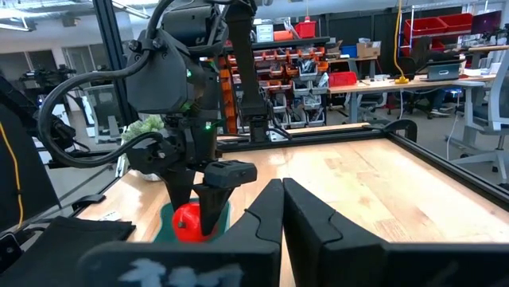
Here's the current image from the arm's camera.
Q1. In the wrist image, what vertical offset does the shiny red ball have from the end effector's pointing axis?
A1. 6 inches down.

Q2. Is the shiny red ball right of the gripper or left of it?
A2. Left.

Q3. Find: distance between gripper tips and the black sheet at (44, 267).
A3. 15 inches.

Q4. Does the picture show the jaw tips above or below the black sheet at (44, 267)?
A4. Above.

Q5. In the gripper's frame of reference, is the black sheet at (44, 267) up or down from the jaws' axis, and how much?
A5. 8 inches down.

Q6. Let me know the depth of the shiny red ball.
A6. 13 inches.

